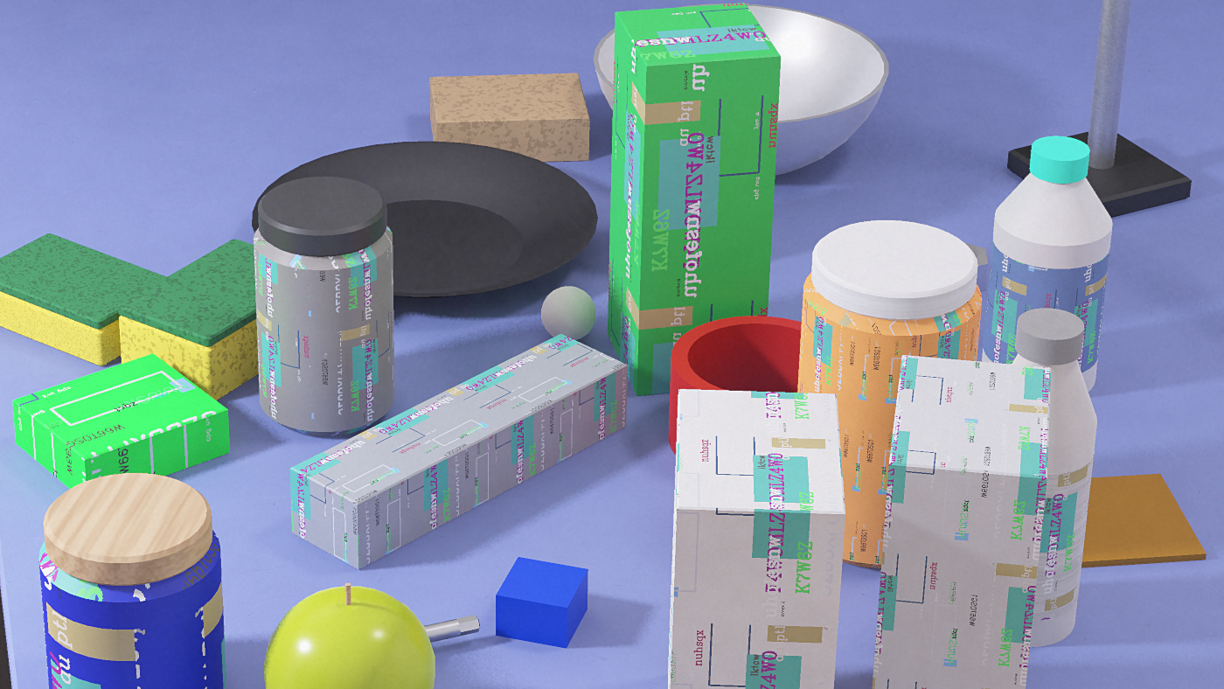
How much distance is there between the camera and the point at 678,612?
1.323m

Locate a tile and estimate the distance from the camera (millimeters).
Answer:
(1137,524), 1573 millimeters

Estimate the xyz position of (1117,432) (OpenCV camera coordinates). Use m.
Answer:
(0.265, 0.046, 1.659)

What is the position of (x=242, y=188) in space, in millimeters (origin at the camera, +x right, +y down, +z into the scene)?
(-220, -93, 1888)

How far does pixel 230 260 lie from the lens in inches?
67.69

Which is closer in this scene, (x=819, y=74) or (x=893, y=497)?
(x=893, y=497)

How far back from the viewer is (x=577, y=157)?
1928 mm

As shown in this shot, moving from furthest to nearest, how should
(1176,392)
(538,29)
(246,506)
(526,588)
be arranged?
1. (538,29)
2. (1176,392)
3. (246,506)
4. (526,588)

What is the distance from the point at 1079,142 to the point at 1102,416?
0.479ft

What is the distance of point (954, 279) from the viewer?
147.7 centimetres

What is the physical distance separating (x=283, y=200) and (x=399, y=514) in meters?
0.182

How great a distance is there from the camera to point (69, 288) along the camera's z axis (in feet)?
5.612

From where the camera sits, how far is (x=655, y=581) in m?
1.525

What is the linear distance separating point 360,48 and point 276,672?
77.6cm

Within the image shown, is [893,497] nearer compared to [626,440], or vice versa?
[893,497]

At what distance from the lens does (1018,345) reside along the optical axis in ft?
4.685

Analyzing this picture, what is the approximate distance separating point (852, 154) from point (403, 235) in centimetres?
29.8

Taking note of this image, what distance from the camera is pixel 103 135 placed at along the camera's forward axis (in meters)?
1.948
